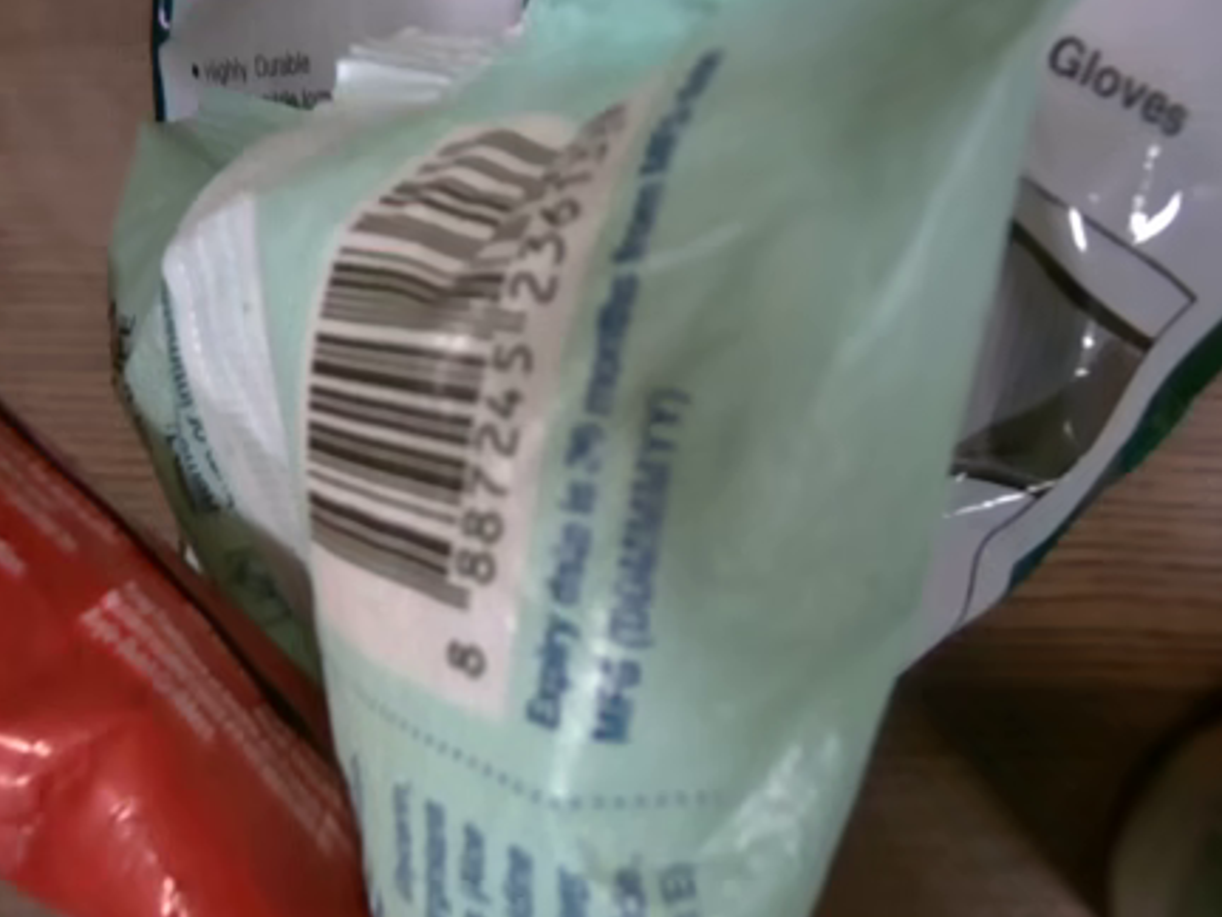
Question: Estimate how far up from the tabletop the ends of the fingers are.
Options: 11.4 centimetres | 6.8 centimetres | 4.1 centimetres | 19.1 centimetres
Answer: 6.8 centimetres

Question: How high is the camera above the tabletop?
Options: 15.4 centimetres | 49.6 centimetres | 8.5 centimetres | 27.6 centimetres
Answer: 15.4 centimetres

